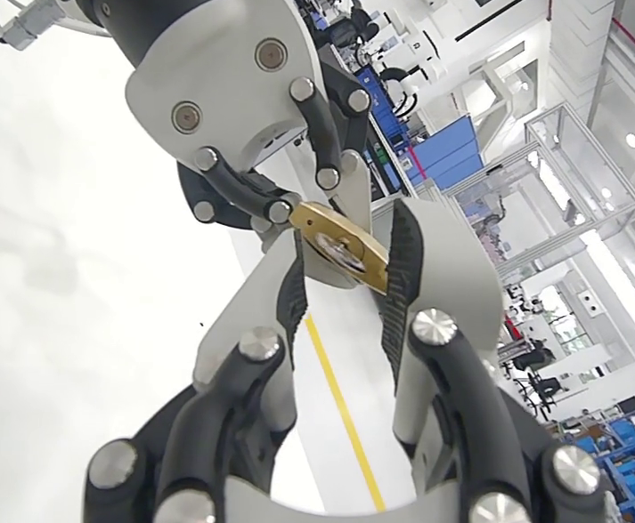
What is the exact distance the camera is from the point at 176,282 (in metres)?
0.415

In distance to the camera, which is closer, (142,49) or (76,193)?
(142,49)

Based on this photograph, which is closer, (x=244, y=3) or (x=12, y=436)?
(x=244, y=3)

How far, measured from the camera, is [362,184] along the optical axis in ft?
0.543

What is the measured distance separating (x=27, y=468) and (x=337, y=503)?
175.8 cm

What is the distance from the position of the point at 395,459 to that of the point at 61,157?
247.0cm

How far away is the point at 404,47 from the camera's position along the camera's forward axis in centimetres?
450.0

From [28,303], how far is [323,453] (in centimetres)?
176.6

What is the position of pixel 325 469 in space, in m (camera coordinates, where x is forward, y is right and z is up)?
(1.792, 0.042, -0.861)

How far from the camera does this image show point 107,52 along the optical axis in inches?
19.42

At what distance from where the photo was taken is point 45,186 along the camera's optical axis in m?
0.336

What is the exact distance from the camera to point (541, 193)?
3514 mm

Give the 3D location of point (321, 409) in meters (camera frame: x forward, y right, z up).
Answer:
(2.007, 0.028, -0.686)

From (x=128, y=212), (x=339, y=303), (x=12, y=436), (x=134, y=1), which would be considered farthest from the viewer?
(x=339, y=303)

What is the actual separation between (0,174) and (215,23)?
259mm

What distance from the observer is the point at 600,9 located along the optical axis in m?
4.616

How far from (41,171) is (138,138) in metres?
0.146

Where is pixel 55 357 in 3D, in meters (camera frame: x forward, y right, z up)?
(0.281, -0.172, -0.063)

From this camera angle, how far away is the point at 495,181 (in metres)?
3.472

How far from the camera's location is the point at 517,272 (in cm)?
331.3

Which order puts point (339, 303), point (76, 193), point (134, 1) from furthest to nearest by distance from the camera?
point (339, 303) > point (76, 193) > point (134, 1)

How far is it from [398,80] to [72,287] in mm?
4480

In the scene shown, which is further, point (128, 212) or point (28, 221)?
point (128, 212)
